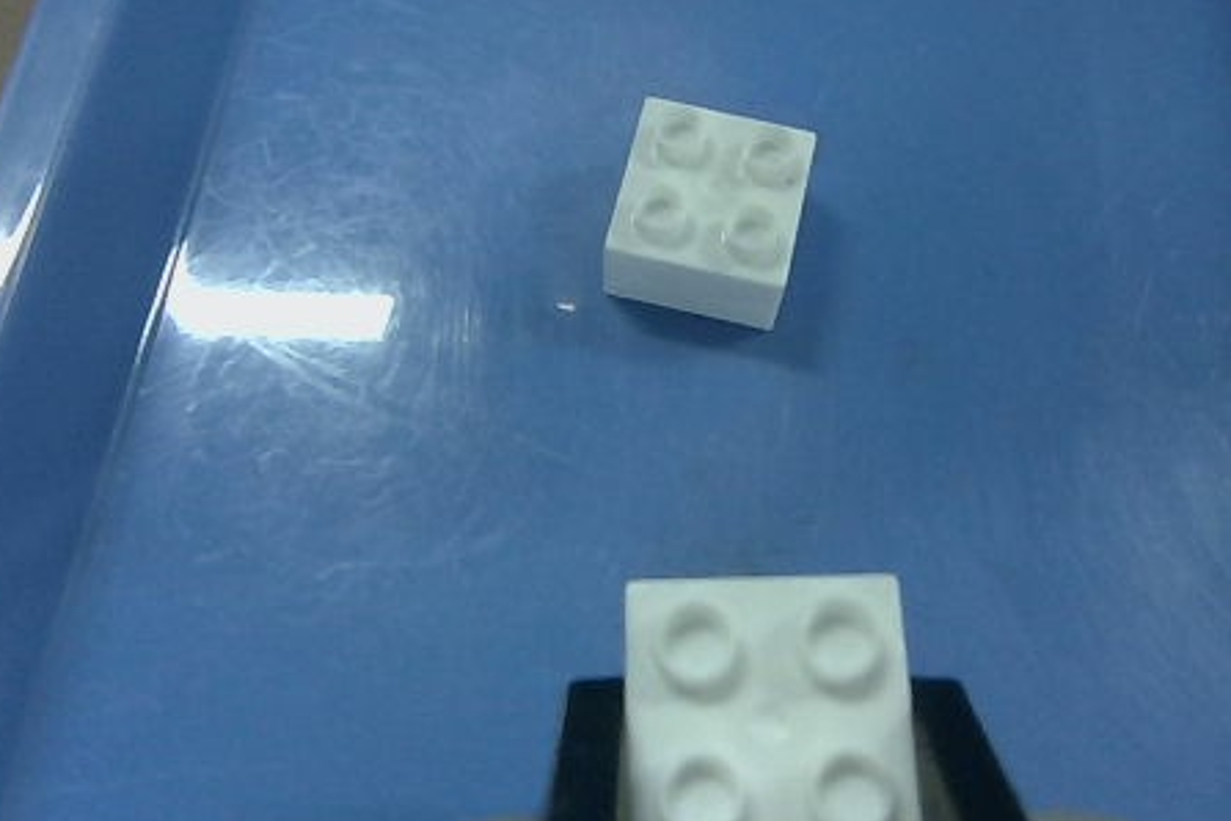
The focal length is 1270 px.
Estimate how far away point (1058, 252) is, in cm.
24.3
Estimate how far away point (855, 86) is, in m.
0.256
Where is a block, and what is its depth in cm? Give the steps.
Pixel: (769, 723)
Edges: (627, 730), (911, 725)
Apparent size = √((911 − 627)² + (730 − 725)²) = 284 px
Physical size ≈ 3.1 cm
Depth = focal length × physical size ÷ apparent size = 1270 × 3.1 ÷ 284 = 13.9 cm
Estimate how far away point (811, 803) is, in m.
0.133
